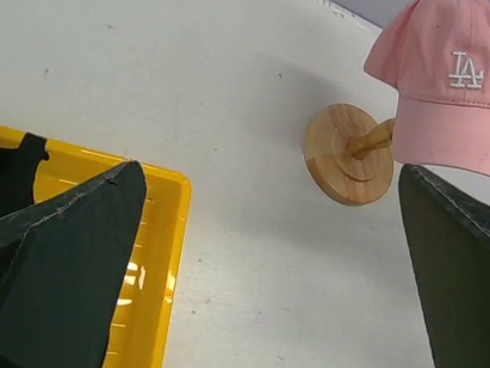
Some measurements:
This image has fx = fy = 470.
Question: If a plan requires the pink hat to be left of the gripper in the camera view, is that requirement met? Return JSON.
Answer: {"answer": "no"}

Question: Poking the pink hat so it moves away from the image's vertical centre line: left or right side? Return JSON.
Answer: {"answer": "left"}

